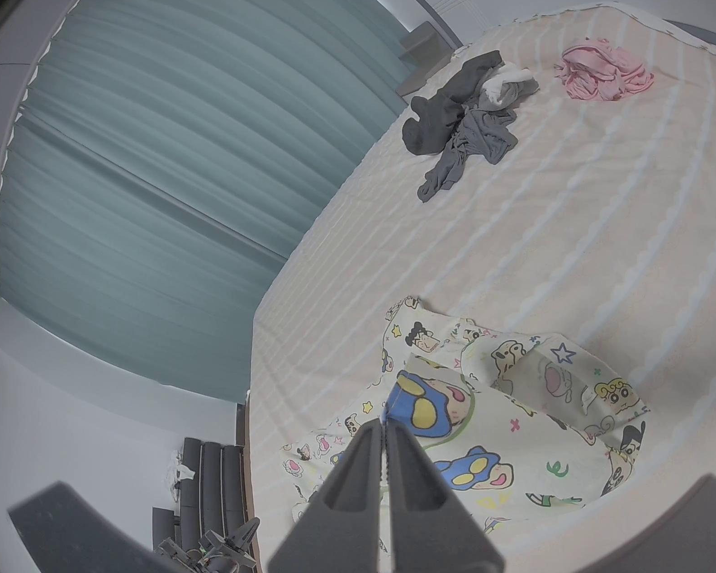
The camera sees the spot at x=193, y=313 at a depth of 155 centimeters.
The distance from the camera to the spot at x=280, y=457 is 48 centimeters.
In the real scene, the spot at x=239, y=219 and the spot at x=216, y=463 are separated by 195 centimeters, point to point.
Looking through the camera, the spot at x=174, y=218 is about 120 centimeters away.
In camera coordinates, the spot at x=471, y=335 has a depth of 29 centimeters.
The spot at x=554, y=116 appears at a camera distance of 31 centimeters.
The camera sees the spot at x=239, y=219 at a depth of 134 centimeters.
